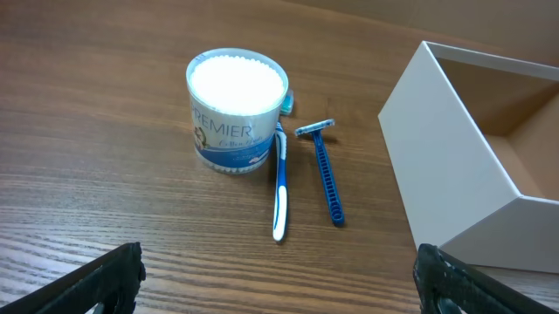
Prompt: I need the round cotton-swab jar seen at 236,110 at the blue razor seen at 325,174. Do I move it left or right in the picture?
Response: Right.

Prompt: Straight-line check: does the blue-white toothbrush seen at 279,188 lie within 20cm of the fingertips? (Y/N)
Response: Y.

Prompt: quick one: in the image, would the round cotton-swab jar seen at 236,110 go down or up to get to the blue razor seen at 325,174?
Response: Down.

